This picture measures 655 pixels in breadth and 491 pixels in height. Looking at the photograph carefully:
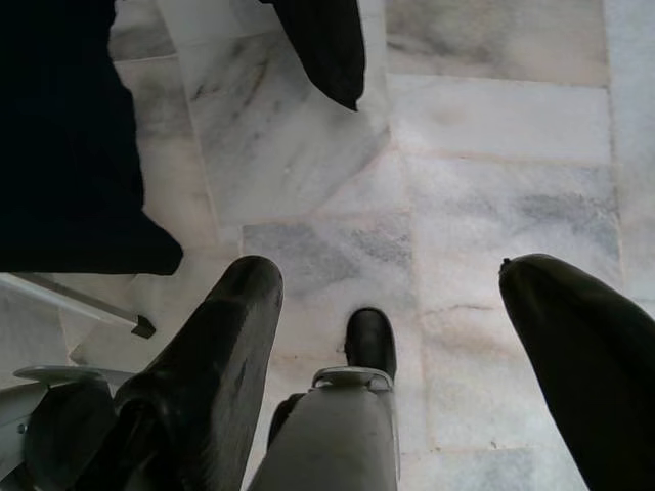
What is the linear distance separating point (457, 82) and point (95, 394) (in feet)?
2.02

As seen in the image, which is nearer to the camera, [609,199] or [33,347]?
[609,199]

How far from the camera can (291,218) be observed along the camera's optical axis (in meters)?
0.65

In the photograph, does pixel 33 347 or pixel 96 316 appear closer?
pixel 96 316

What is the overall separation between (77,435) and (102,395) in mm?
38

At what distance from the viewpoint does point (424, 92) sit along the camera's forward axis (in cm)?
63.4

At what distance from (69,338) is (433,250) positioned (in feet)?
2.06

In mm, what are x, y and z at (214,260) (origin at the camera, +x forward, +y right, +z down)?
(670, -184, 25)

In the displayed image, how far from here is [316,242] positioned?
25.36 inches

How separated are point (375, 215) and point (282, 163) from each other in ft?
0.56

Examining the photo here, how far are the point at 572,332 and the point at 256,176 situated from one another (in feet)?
2.06

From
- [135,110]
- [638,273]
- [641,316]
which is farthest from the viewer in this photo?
[135,110]

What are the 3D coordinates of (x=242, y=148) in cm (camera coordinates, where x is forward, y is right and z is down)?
(67.4, -14.0, -15.7)

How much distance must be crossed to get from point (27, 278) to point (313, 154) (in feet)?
1.43

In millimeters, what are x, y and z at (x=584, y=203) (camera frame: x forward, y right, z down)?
(594, 373, -61)

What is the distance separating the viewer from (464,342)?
0.60 m

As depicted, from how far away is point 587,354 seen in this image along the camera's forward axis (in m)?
0.07

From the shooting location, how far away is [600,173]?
594mm

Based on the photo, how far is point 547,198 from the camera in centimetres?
60.1

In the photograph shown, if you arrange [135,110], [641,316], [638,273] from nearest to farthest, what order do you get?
[641,316], [638,273], [135,110]

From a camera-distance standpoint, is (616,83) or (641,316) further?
(616,83)

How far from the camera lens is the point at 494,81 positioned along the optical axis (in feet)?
2.04

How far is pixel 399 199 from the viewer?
2.063 ft
